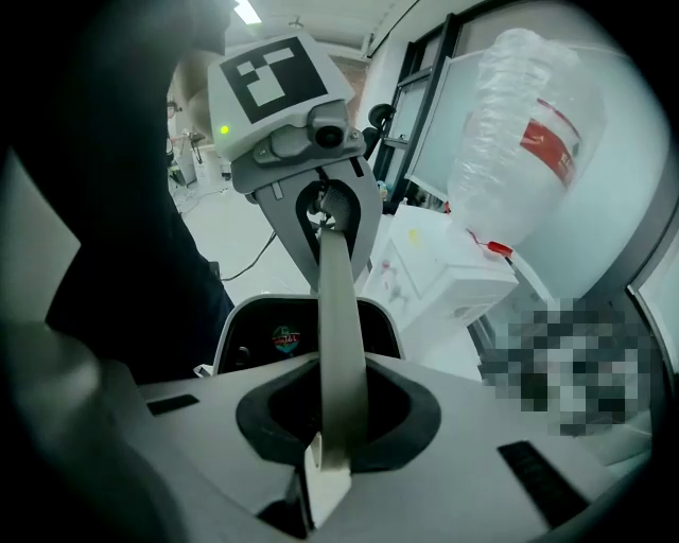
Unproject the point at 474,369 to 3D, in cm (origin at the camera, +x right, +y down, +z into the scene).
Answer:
(62.8, 46.5, 55.2)

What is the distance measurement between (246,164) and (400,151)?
2.379m

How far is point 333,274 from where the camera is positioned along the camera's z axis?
0.111 meters

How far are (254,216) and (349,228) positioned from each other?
190.4 centimetres

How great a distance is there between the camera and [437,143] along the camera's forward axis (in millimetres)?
1000

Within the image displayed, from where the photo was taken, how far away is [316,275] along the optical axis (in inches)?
5.03

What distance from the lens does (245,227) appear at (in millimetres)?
1498

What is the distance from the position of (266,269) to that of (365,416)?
1.286 meters

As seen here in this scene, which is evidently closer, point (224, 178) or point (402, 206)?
point (402, 206)

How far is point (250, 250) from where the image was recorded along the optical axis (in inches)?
51.05

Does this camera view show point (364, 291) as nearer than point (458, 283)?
No

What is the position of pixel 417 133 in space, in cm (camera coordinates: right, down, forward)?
(69.3, -126.3, 111.0)

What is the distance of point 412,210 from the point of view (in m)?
0.408

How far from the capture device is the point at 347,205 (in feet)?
0.423

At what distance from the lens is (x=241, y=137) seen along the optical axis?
7.2cm

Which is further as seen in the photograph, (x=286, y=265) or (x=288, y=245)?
(x=286, y=265)

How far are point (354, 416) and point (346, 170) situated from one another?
15.8 centimetres

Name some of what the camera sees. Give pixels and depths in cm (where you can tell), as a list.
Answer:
- container (281, 333)
- strap (341, 339): 9.0 cm
